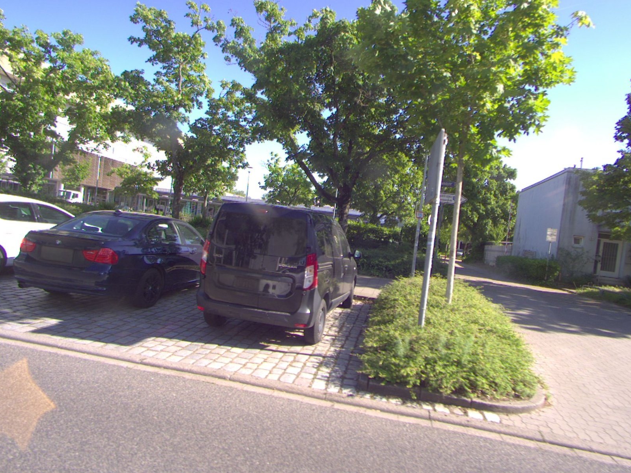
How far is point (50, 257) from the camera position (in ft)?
18.6

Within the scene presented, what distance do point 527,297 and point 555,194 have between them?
12.9 m

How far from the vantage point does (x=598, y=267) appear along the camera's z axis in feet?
70.1

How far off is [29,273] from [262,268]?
337 cm

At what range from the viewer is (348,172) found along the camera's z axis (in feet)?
47.5

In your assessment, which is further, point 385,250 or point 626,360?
point 385,250

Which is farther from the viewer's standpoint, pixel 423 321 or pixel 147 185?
pixel 147 185

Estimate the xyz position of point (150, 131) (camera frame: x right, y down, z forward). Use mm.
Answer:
(-6454, -3956, 15843)

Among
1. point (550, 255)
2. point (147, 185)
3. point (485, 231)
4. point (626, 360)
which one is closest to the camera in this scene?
point (626, 360)

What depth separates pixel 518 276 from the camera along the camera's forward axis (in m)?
23.9

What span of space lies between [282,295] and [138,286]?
2.58 metres

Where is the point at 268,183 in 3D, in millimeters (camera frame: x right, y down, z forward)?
(-4032, -4396, 34308)

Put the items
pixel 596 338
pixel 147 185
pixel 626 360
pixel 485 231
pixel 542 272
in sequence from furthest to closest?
pixel 485 231 → pixel 147 185 → pixel 542 272 → pixel 596 338 → pixel 626 360

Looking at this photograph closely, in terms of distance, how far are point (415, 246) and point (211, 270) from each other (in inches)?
439

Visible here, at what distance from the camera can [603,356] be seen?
6.18 metres

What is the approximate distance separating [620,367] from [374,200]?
24233 millimetres

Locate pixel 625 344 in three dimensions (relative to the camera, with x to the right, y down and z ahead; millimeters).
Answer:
(6047, 2025, 7183)

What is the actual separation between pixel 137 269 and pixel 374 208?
27.6m

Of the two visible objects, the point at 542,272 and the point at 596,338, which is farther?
the point at 542,272

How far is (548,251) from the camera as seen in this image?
22972 mm

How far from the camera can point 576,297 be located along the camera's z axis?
1625 cm

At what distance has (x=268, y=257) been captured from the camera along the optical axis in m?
4.92

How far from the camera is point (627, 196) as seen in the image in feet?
47.7
